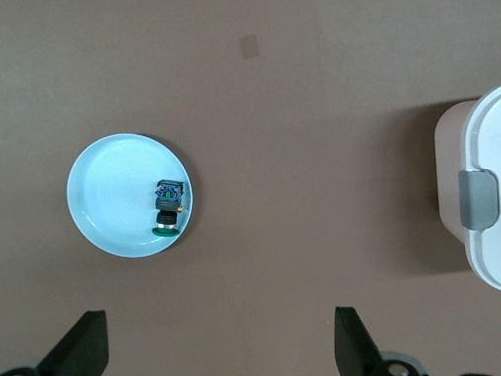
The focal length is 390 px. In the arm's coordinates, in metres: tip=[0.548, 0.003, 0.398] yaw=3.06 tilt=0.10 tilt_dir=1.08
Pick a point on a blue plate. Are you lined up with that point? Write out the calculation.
Blue plate: at (115, 175)
Where the gripper would land: (251, 163)
Offset right in the image ≈ -0.201 m
Offset up in the image ≈ -0.015 m
Image right, in the arm's axes = (cos(yaw), sin(yaw)) = (cos(3.06), sin(3.06)) = (-0.997, 0.082)
Image up, in the arm's axes = (-sin(yaw), cos(yaw)) = (-0.082, -0.997)
Move = offset right × image right + offset up × image up = -0.201 × (-0.997, 0.082) + (-0.015) × (-0.082, -0.997) = (0.202, -0.002) m
New position = tip + move = (0.548, 0.003) + (0.202, -0.002) = (0.750, 0.001) m
Distance to move = √(0.202² + (-0.002)²) = 0.202 m
Lined up (within 0.02 m)? 0.202 ≥ 0.02, so no
